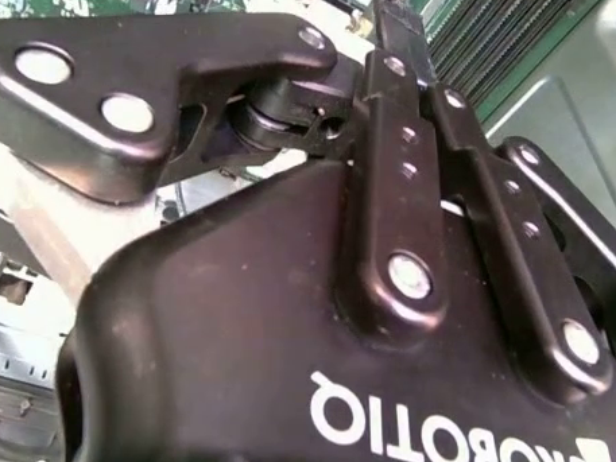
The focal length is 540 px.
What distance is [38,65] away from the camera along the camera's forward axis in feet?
0.223

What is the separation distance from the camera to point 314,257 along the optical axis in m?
0.067

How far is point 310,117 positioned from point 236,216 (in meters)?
0.046

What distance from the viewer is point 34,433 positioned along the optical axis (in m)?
0.297

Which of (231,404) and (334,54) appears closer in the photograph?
(231,404)

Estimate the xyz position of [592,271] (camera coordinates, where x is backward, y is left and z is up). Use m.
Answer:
(-0.099, -0.054, -0.008)

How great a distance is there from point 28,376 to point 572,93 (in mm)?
300

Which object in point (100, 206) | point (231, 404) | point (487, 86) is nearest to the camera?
point (231, 404)

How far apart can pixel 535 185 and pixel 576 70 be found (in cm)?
12.9

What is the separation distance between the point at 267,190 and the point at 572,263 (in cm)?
6.5

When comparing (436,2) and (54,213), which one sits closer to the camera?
(54,213)

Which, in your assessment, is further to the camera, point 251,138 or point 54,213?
point 251,138

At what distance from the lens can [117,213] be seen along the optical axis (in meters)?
0.073

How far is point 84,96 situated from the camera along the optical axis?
68 millimetres

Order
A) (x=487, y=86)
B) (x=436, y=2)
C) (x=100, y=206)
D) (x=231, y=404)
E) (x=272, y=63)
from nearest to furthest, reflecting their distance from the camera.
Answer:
(x=231, y=404), (x=100, y=206), (x=272, y=63), (x=436, y=2), (x=487, y=86)

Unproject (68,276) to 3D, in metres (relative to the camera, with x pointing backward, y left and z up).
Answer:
(-0.068, 0.030, -0.006)

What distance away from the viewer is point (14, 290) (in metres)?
0.262

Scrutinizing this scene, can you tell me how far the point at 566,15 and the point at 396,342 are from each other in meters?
0.198

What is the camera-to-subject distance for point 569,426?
66 millimetres

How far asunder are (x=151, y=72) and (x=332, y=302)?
4.3cm

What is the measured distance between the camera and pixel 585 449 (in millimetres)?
65

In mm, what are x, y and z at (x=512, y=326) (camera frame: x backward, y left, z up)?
(-72, -28, -13)

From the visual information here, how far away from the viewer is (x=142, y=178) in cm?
7.1
